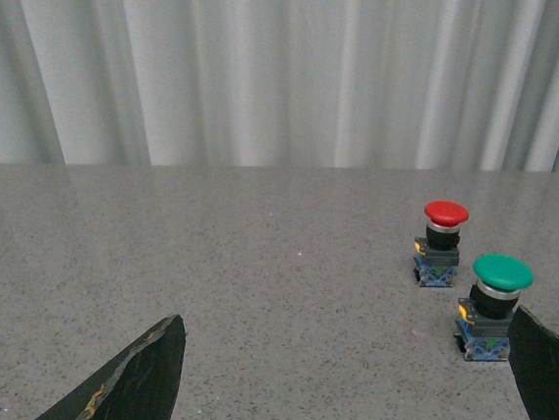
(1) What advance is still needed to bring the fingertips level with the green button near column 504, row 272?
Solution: 14.3cm
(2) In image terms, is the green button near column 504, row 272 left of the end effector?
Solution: No
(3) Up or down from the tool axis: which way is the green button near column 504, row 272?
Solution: Down
